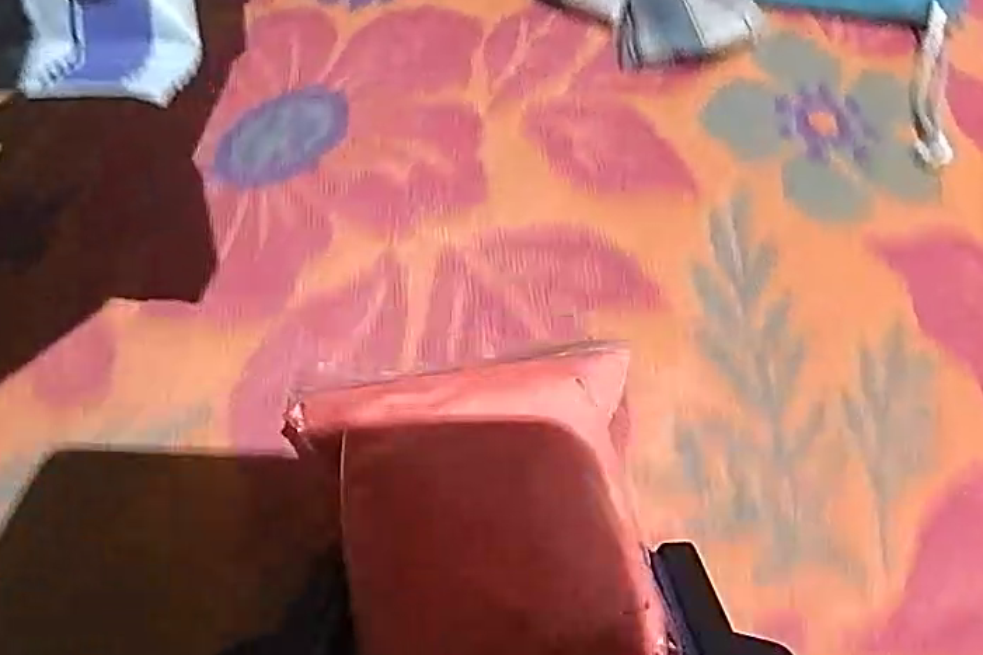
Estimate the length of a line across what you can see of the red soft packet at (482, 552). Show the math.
Physical span: about 3.7 cm
Edges: (348, 572), (638, 529)
Apparent span = sqrt((638 - 348)^2 + (572 - 529)^2) = 293 px
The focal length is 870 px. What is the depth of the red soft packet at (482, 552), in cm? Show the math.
Distance from the camera = focal length * physical span / apparent span = 870 * 3.7 / 293 = 11.0 cm
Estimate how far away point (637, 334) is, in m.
0.157
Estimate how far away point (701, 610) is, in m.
0.101
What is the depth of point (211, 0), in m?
0.237
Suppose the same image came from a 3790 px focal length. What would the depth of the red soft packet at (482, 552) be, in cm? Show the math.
Distance from the camera = focal length * physical span / apparent span = 3790 * 3.7 / 293 = 47.9 cm
